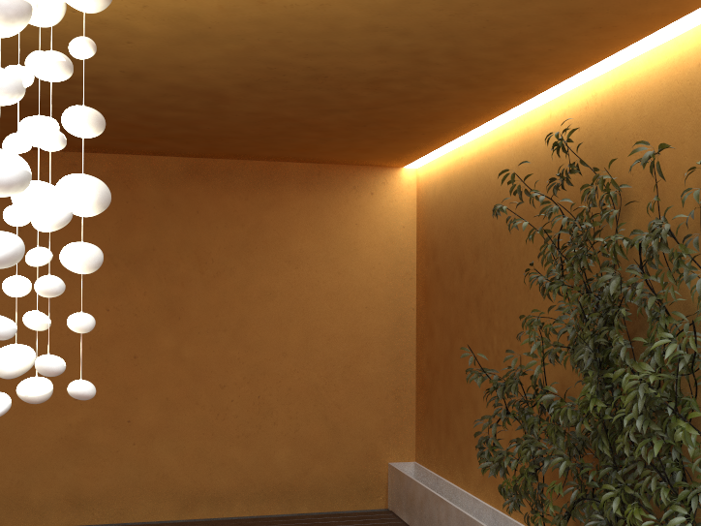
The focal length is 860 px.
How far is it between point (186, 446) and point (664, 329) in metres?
4.59

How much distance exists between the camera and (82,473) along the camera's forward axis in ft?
22.6

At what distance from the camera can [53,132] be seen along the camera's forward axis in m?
2.30

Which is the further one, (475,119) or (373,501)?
(373,501)

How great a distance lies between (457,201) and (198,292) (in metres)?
2.28

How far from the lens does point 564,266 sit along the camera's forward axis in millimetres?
4884

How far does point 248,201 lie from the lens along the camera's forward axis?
729 centimetres

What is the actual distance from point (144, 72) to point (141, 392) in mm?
3247

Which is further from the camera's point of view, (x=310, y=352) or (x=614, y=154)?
(x=310, y=352)

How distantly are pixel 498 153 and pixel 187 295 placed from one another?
2866mm

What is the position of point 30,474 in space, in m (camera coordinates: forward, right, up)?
(6.79, -2.54, -1.67)

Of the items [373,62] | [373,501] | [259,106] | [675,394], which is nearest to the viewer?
[675,394]

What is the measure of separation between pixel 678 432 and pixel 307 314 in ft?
15.0

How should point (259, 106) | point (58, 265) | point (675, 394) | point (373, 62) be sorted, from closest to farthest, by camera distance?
point (675, 394) → point (373, 62) → point (259, 106) → point (58, 265)

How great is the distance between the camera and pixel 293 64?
4.42 meters

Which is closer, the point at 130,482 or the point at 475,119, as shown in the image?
the point at 475,119

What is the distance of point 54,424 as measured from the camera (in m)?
6.85

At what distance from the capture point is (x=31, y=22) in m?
2.66

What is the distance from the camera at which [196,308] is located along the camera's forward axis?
7.15m

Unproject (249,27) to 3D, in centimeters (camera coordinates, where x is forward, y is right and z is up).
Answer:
(385, -45, 104)

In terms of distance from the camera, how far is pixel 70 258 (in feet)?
7.99

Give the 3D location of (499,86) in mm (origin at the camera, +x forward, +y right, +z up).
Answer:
(4816, 829, 981)

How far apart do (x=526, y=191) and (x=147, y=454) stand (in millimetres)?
3990
